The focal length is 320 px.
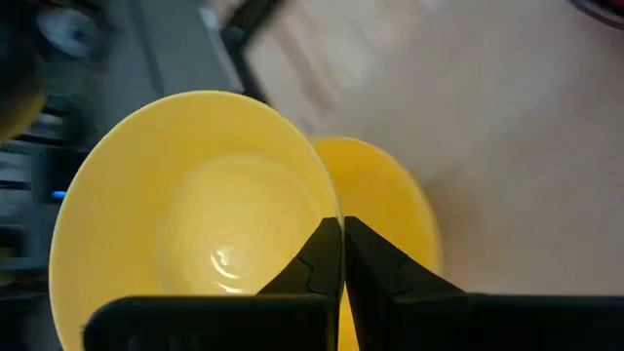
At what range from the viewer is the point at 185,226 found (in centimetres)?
15.5

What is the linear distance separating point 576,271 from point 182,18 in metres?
2.98

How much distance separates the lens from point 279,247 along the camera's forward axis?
0.489ft

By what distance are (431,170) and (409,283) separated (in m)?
0.14

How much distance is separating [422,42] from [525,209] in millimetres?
117

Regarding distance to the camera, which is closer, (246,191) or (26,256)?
(246,191)

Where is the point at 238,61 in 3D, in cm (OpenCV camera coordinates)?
(-13.5, -20.7, 55.9)

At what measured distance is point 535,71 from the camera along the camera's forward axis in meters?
0.16

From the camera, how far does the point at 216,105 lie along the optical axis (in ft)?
0.42

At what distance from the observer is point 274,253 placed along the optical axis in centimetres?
15.0

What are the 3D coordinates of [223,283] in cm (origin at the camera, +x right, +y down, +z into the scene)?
(-4.4, 5.0, 15.2)

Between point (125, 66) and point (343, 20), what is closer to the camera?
point (343, 20)

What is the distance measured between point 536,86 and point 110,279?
0.23m

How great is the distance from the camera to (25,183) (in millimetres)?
2549

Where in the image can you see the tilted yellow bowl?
(327,211)

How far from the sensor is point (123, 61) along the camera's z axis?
3.27 metres

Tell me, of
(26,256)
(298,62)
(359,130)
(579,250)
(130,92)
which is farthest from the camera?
(130,92)

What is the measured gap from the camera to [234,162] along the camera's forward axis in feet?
0.49
